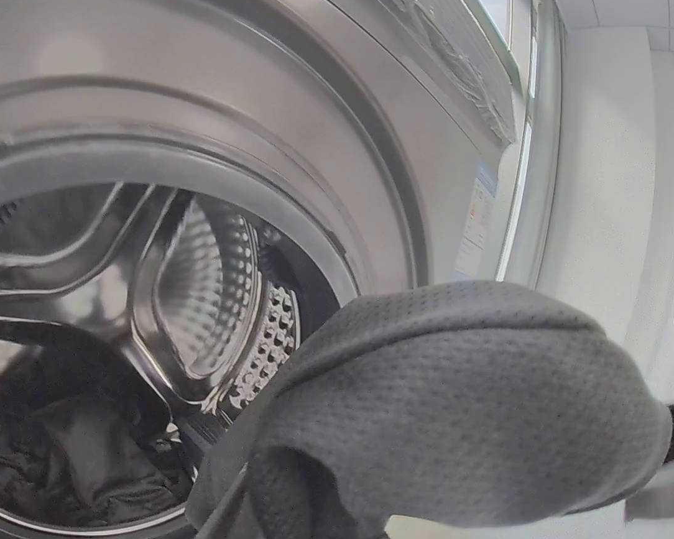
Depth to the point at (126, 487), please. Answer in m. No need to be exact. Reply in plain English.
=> Looking through the camera, the point at (126, 487) is about 0.24 metres away.
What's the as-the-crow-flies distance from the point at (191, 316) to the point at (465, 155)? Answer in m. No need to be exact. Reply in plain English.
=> The 3D distance between the point at (191, 316) and the point at (465, 155) comes to 0.40 metres.
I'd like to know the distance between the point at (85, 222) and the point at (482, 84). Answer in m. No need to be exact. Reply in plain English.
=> The point at (482, 84) lies at a distance from the point at (85, 222) of about 0.43 metres.
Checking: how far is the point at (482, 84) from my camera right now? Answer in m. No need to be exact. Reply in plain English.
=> The range from the camera to the point at (482, 84) is 0.25 metres.
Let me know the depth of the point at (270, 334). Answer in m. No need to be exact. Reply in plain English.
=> From where the picture was taken, the point at (270, 334) is about 0.48 metres away.
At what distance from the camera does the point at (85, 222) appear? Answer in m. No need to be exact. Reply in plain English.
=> The estimated depth of the point at (85, 222) from the camera is 0.31 metres.
